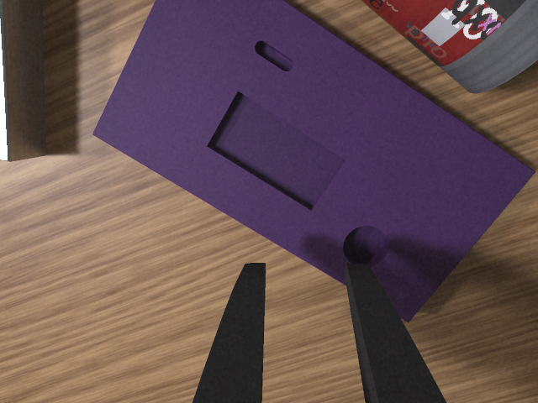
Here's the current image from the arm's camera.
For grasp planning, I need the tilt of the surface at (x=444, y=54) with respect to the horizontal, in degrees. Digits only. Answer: 77
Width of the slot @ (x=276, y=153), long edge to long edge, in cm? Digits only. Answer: 2.5
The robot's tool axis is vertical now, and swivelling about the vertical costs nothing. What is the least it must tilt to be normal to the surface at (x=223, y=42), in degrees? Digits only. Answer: 0
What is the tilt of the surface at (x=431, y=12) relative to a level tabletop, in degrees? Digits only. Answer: 53
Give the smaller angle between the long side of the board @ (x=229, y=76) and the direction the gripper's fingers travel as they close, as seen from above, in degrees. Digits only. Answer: 32
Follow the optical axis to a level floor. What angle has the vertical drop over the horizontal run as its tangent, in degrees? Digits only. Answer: 75
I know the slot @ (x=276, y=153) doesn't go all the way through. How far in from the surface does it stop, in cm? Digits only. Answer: 0.4
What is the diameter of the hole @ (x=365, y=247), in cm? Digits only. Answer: 1.9
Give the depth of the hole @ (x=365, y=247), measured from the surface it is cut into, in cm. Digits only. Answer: 0.8
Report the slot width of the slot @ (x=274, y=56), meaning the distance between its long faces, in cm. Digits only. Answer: 0.5
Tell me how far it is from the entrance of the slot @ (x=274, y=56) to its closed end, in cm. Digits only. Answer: 0.5
